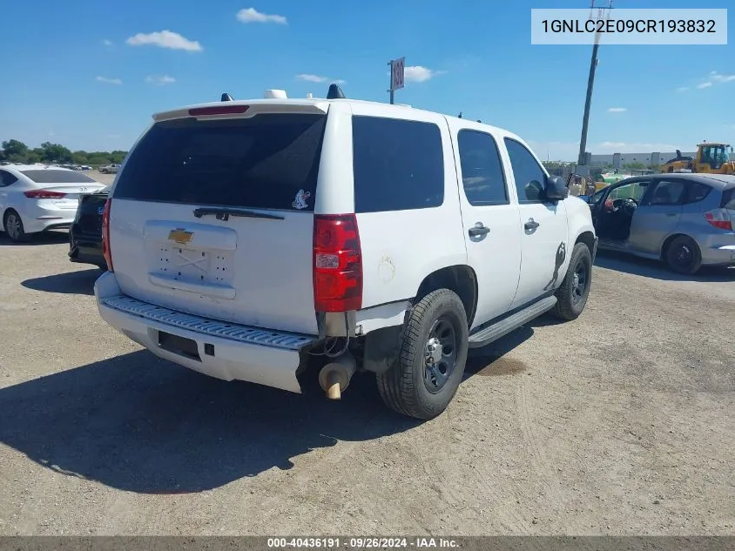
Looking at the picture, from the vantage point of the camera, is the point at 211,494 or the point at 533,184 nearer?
the point at 211,494

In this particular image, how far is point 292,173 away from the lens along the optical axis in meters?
3.15

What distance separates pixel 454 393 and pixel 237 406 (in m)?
1.57

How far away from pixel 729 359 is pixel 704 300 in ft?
8.97

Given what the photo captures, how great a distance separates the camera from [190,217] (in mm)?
3413

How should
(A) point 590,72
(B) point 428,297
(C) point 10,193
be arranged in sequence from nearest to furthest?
(B) point 428,297, (C) point 10,193, (A) point 590,72

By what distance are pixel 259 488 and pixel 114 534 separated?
74cm

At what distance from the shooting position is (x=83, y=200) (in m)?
7.32

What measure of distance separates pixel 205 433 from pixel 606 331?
14.6 feet

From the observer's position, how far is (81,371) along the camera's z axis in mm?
4690

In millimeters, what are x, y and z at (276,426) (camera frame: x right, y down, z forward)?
(-611, 1017, 3816)

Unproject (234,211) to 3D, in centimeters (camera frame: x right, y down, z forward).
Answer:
(-75, -36, 321)

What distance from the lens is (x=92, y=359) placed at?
4.97 meters

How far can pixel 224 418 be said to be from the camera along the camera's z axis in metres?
3.92

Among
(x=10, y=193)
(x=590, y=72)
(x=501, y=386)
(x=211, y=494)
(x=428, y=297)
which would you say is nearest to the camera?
(x=211, y=494)

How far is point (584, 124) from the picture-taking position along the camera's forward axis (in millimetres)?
26273

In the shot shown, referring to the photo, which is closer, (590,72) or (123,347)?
(123,347)

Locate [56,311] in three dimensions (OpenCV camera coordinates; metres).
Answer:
(-3.50, 0.40, 6.39)

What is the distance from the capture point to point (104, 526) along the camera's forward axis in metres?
2.77

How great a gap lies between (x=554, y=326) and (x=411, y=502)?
3819 millimetres

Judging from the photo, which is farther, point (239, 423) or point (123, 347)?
point (123, 347)

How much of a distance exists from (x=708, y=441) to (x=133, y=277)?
3.98 metres

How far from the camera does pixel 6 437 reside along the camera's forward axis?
3594 millimetres
